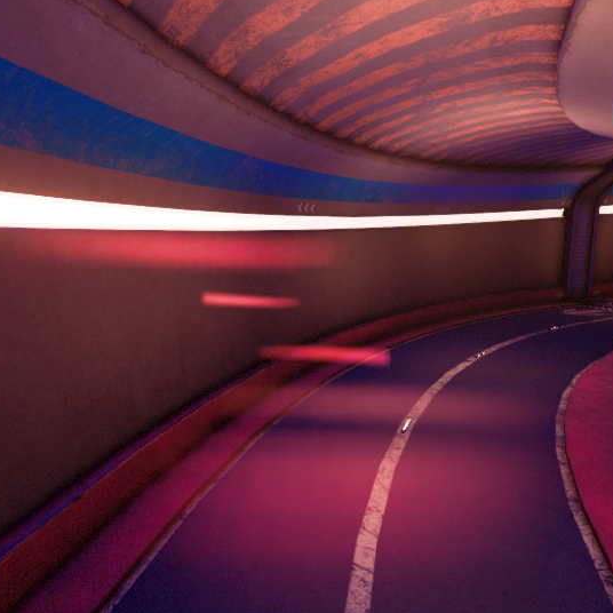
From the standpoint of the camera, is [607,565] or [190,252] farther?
[190,252]

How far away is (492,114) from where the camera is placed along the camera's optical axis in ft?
57.1

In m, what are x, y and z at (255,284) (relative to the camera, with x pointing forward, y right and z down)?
(17.30, -2.47, -1.01)

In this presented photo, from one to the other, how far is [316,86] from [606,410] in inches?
616

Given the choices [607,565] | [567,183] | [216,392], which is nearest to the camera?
[607,565]

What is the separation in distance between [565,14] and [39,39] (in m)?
10.8

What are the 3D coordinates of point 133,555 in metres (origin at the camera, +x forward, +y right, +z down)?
(8.07, -4.09, 5.87)

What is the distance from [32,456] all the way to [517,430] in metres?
14.9

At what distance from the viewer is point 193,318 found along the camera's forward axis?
13710 millimetres

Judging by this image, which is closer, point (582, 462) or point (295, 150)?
point (582, 462)

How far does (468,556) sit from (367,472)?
11.6 feet

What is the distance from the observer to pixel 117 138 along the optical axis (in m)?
9.27

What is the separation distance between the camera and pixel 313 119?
14.6 meters

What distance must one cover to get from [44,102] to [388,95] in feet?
36.6

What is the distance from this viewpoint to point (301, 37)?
941 centimetres

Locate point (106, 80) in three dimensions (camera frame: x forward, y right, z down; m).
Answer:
(7.63, -4.20, -4.71)

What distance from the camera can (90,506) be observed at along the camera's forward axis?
341 inches

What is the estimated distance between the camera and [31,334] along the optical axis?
7.96m

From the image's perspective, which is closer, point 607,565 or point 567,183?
point 607,565

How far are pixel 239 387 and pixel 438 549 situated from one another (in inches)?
373

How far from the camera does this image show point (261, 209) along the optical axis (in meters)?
16.9

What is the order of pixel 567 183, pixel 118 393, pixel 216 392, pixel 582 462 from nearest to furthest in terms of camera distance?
pixel 118 393 → pixel 582 462 → pixel 216 392 → pixel 567 183

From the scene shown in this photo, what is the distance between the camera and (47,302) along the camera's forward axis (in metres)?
8.37
